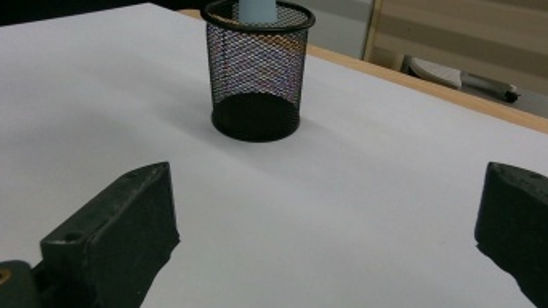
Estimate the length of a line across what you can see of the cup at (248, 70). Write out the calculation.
Actual size ≈ 7.5 cm
Opposite edges: (208, 68), (301, 74)
Apparent size = √((301 − 208)² + (74 − 68)²) = 93 px
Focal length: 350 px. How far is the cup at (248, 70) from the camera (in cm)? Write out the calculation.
Distance from the camera = focal length × actual size ÷ apparent size = 350 × 7.5 ÷ 93 = 28.2 cm
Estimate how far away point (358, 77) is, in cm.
43.6
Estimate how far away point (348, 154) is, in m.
0.30
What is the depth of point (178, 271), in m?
0.19
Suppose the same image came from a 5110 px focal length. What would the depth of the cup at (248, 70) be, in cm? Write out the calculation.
Distance from the camera = focal length × actual size ÷ apparent size = 5110 × 7.5 ÷ 93 = 412.1 cm
